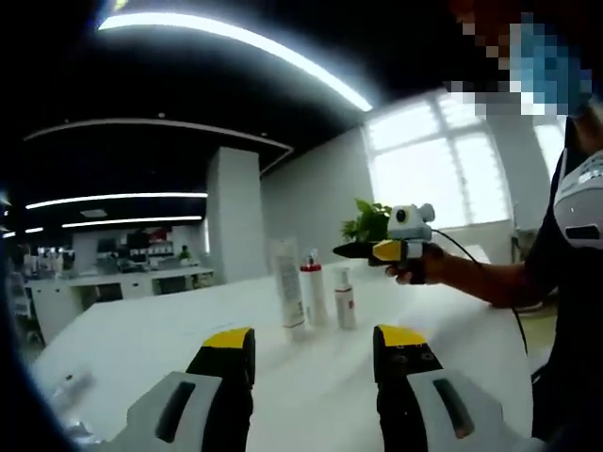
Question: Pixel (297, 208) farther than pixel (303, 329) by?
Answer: approx. 3.17 meters

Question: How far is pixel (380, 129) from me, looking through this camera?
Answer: approx. 2.39 meters

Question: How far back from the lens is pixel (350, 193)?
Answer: approx. 2.76 meters

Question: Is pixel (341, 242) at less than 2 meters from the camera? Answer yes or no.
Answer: no

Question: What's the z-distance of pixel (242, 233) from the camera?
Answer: approx. 2.78 meters

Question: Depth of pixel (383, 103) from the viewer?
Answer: approx. 2.27 meters

